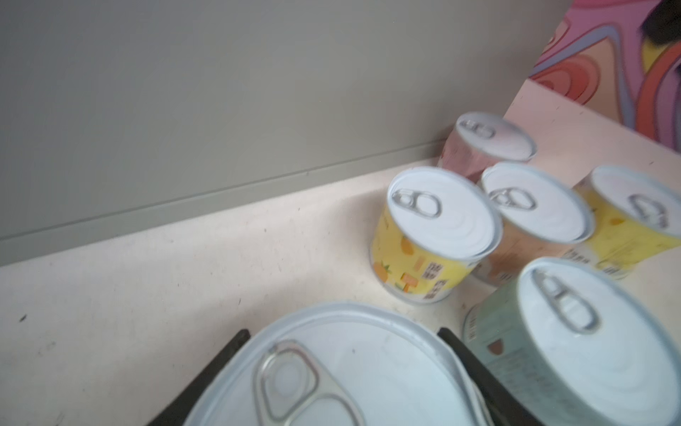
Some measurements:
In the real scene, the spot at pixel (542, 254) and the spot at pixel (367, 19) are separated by 18.8 cm, point to point.
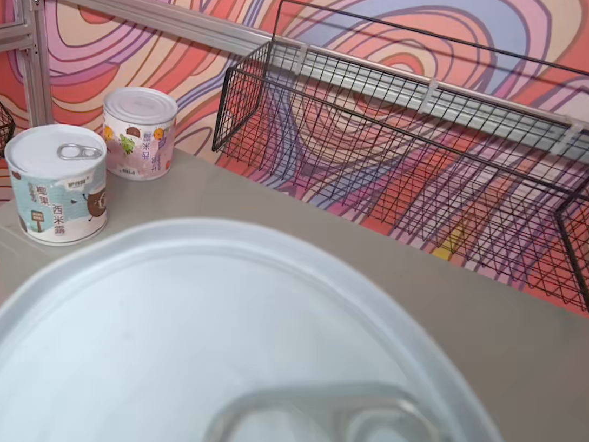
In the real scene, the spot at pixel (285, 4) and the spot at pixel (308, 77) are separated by 9.2 cm, point to point.
